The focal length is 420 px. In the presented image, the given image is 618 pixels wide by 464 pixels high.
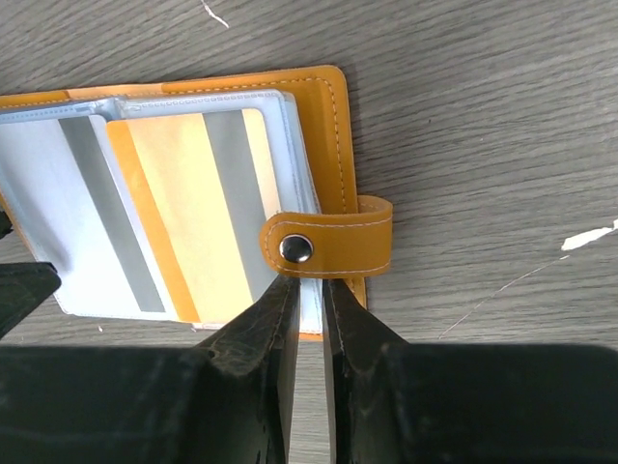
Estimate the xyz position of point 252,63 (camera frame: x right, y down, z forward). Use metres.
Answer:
(-0.017, -0.051, 0.126)

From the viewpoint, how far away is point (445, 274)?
0.141m

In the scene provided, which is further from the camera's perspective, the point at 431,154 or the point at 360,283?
the point at 360,283

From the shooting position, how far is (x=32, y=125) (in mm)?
150

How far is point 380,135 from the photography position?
4.91 inches

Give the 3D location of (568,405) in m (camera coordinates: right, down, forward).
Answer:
(0.020, 0.013, 0.031)

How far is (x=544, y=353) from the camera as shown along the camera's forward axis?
1.33 inches

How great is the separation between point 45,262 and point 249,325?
0.124 meters

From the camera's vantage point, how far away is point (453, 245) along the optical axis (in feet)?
0.441

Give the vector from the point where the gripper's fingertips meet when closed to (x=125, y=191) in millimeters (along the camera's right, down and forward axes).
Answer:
(-67, -32, 2)

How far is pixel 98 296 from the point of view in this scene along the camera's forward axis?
0.189 m

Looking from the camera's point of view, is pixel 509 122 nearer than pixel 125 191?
Yes

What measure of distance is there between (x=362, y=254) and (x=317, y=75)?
2.08 inches

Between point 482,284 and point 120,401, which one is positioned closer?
point 120,401

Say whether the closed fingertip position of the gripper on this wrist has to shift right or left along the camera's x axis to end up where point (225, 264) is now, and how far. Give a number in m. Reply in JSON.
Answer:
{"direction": "left", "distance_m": 0.031}

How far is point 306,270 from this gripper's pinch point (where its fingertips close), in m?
0.025

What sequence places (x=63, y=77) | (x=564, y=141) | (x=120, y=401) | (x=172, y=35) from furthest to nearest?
(x=63, y=77) → (x=172, y=35) → (x=564, y=141) → (x=120, y=401)

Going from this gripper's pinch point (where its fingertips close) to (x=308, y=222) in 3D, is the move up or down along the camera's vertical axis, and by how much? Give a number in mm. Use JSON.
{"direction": "up", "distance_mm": 20}

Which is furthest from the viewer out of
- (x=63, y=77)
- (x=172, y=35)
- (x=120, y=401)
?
(x=63, y=77)

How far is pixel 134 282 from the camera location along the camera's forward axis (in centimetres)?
17.7

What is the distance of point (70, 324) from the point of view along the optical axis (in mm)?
228

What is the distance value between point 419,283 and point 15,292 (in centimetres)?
15.3

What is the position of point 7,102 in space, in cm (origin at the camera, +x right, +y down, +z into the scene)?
(-11.5, -4.9, 16.1)

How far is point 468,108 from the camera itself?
0.113m

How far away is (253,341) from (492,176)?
83 millimetres

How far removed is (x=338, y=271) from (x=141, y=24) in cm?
9.8

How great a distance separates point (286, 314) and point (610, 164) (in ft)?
0.310
